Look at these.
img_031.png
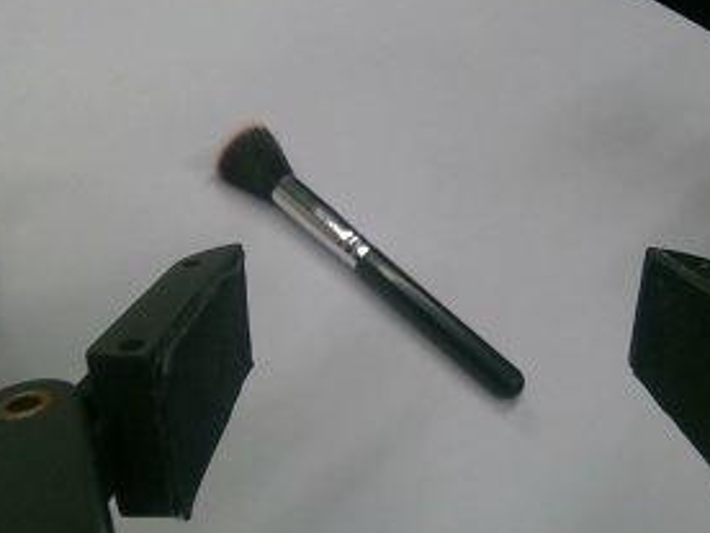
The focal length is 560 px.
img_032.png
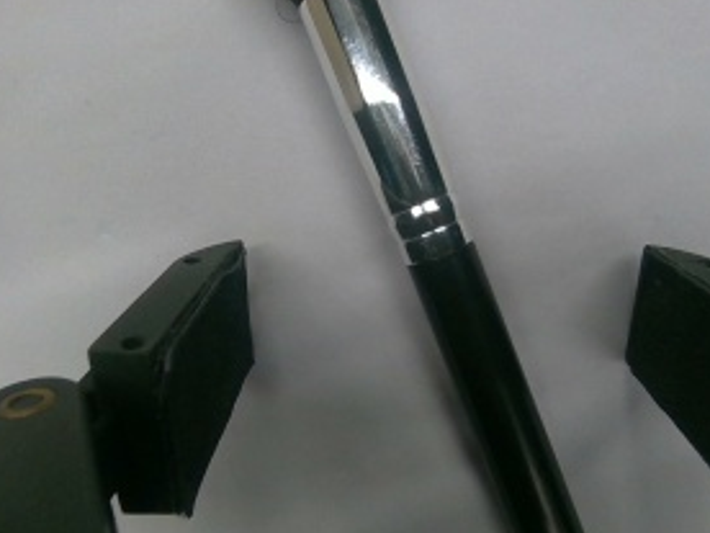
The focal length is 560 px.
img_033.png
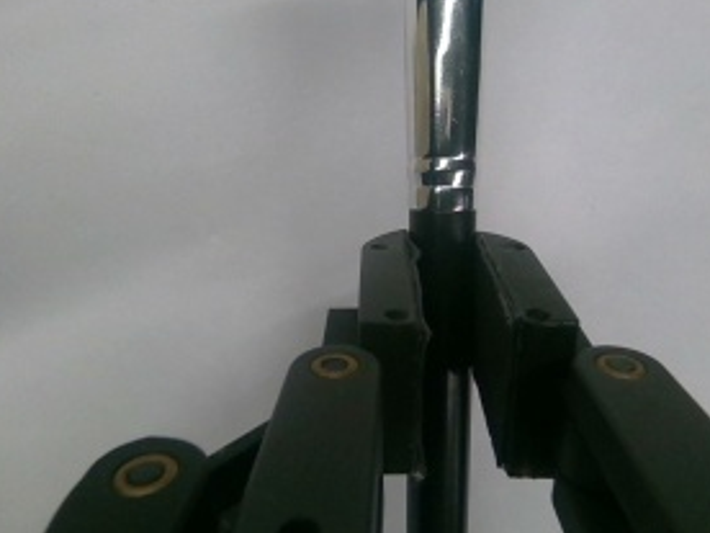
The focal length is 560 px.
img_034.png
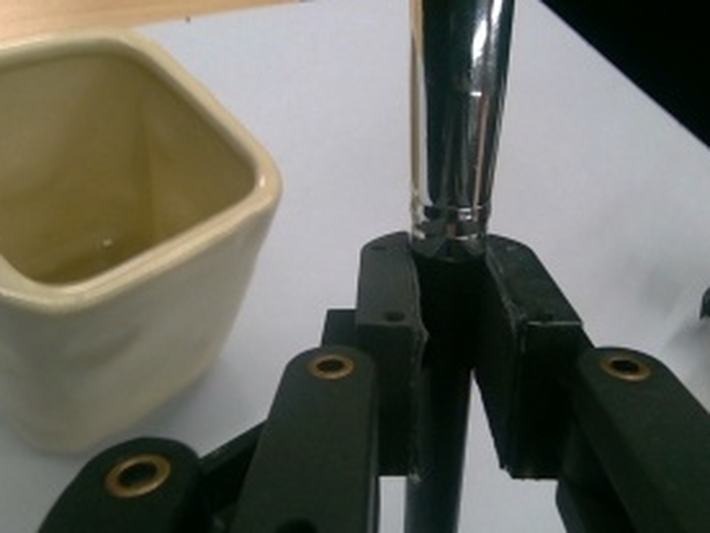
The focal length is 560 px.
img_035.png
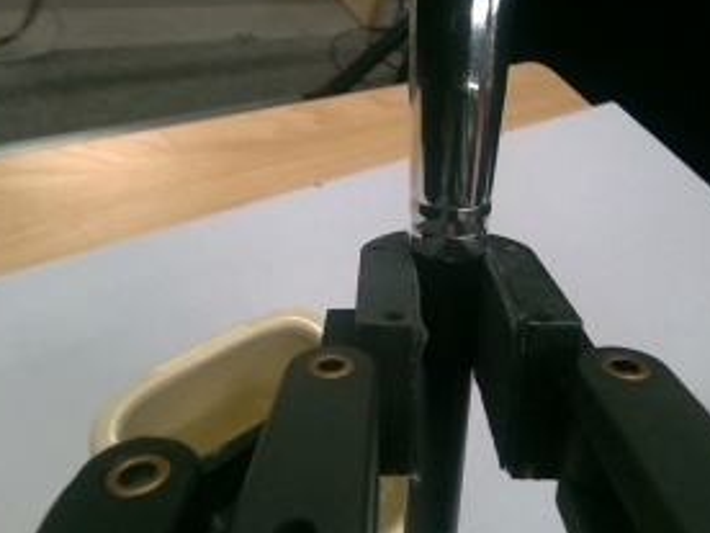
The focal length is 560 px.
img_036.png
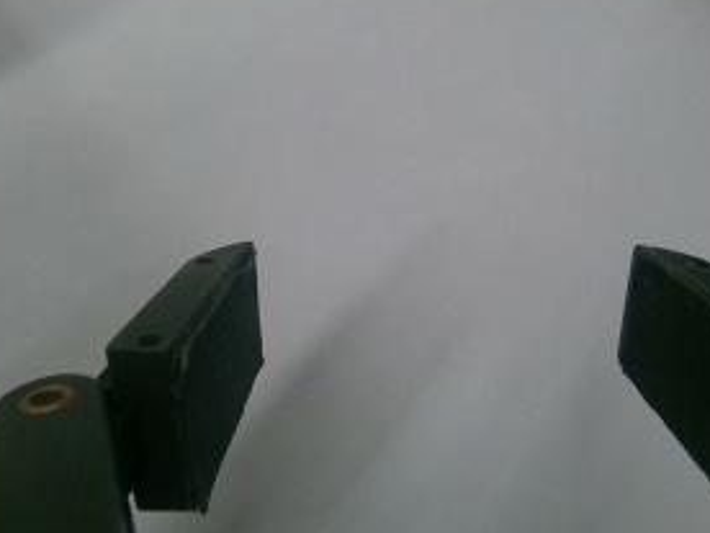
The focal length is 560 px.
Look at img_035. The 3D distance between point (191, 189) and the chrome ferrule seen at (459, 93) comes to 328 mm.
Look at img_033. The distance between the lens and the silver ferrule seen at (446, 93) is 81 mm.
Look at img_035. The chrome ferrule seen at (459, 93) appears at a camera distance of 83 mm.
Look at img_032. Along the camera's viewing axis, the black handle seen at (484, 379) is 94 mm out.
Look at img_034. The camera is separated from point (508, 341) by 80 mm.
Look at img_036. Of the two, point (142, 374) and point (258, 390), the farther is point (258, 390).
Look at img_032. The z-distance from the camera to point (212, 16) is 104 mm.
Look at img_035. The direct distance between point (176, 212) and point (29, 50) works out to 1369 mm.
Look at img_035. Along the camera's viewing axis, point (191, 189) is 385 mm out.
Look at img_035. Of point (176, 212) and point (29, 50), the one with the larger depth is point (29, 50).
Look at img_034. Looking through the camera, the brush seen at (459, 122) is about 86 mm away.
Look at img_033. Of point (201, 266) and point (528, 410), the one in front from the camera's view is point (528, 410).
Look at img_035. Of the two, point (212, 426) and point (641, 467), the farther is point (212, 426).
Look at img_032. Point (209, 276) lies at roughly 81 mm from the camera.
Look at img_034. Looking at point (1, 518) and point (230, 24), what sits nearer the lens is point (1, 518).
